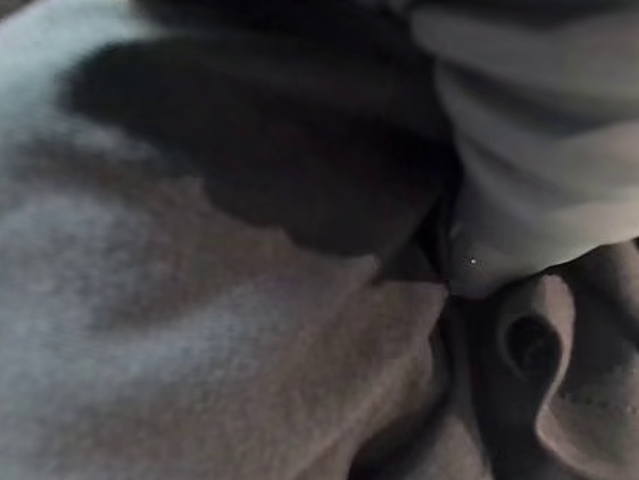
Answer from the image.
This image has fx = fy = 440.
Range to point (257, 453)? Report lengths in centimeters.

6.6 cm or so.

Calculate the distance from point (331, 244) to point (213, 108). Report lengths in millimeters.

Looks like 29 mm.

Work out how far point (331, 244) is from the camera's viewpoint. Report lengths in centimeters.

Maybe 7.5 cm.

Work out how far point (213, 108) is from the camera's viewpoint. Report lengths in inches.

I'd say 3.0 in.

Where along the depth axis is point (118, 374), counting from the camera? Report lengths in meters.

The camera is 0.064 m from point (118, 374).

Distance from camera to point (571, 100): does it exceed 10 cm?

No.

